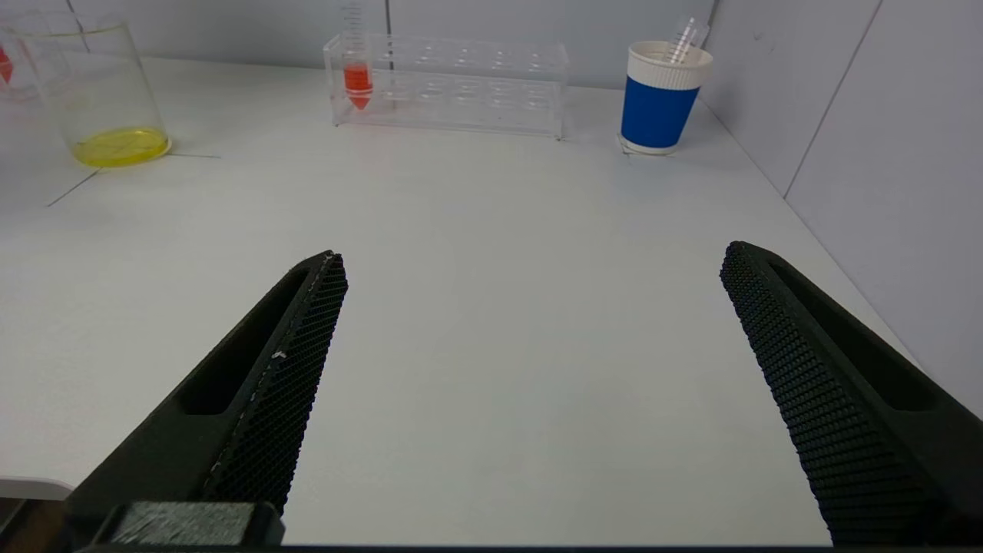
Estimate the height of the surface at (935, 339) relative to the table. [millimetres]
16

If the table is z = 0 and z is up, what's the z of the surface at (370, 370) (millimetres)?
0

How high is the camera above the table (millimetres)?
212

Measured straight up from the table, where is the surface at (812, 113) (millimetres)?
72

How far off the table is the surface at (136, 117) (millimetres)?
37

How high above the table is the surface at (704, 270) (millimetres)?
0

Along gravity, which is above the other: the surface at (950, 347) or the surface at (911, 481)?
surface at (911, 481)

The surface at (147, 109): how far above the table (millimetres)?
39

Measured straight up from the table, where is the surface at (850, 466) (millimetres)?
143

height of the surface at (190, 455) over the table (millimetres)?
147

